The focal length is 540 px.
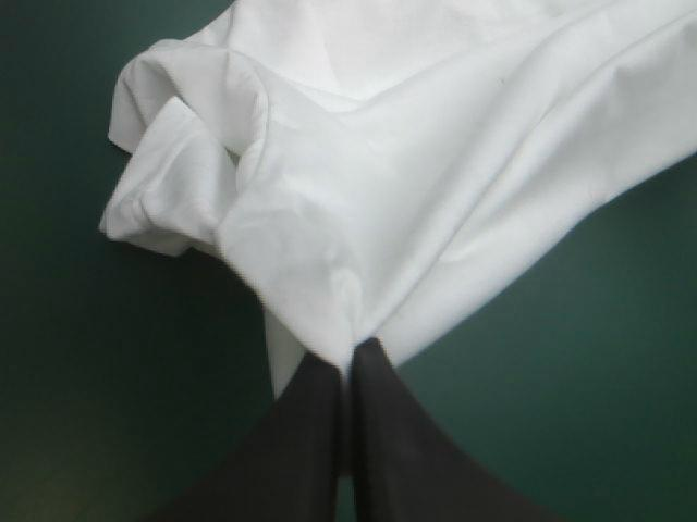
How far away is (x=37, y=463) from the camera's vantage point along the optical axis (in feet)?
0.857

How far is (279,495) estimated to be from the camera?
6.3 cm

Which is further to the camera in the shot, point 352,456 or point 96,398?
point 96,398

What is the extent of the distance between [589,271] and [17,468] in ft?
1.038

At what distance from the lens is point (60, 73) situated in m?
0.290

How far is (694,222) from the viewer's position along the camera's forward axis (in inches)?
13.01

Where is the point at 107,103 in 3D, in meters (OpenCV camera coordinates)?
(-0.127, -0.070, 0.292)

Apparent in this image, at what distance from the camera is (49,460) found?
262mm

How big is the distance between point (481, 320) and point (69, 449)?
0.220 metres

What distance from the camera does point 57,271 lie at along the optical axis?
0.275 m

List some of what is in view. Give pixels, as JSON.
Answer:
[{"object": "cloth", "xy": [358, 186]}]

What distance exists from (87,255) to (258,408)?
118 mm

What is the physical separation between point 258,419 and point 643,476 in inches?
8.54

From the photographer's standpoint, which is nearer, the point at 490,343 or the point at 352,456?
the point at 352,456

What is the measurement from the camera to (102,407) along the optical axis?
26.9cm

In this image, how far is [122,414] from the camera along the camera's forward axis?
27.0 cm

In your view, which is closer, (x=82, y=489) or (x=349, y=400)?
(x=349, y=400)

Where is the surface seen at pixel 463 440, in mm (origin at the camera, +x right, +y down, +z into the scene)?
(64, 111, 291)
